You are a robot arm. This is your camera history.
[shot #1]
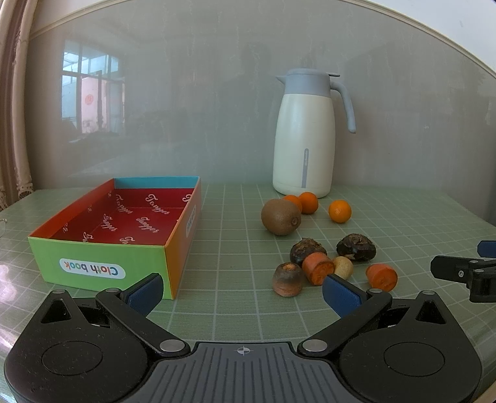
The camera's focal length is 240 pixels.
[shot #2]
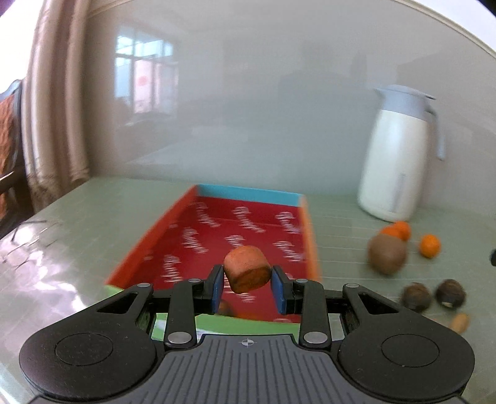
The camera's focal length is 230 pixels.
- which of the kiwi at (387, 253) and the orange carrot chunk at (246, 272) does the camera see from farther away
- the kiwi
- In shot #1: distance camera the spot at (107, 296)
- Maybe 8.2 centimetres.
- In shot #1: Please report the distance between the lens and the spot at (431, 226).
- Maybe 37.5 centimetres.
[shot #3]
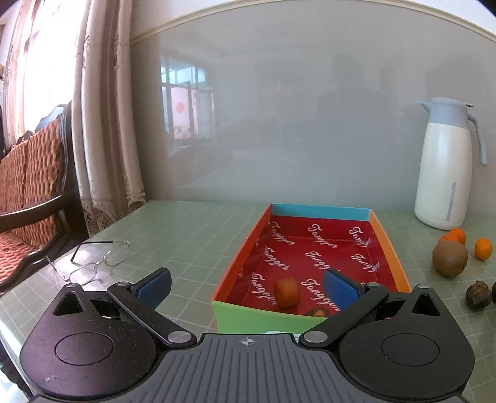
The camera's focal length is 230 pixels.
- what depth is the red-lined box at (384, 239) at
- Roughly 25.2 centimetres.
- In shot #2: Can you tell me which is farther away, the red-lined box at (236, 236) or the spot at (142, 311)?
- That would be the red-lined box at (236, 236).
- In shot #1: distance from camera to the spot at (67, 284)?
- Roughly 19.6 centimetres from the viewpoint.
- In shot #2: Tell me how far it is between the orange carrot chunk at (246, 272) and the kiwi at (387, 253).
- Around 21.8 centimetres.
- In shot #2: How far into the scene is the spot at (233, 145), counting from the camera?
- Close to 52.3 centimetres.
